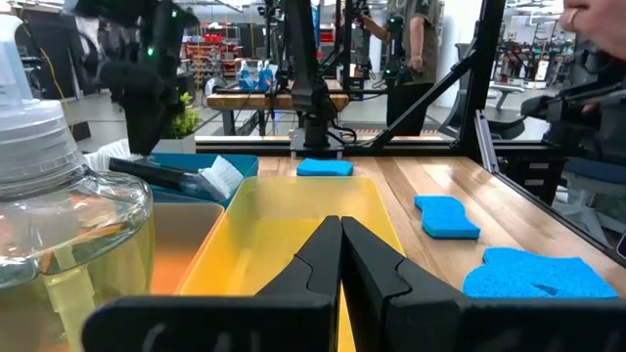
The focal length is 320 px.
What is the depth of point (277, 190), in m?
0.476
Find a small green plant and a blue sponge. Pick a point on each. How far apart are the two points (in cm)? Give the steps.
Small green plant: pixel (183, 125), depth ≈ 70.8 cm
Blue sponge: pixel (520, 274), depth ≈ 35.3 cm
Gap in the image plane ≈ 57.4 cm
Depth gap = 70.8 - 35.3 = 35.5 cm
Straight-line distance = sqrt(gap in the image plane^2 + depth gap^2) = sqrt(57.4^2 + 35.5^2) = 67.5 cm
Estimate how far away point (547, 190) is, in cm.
94.0
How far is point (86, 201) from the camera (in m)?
0.212
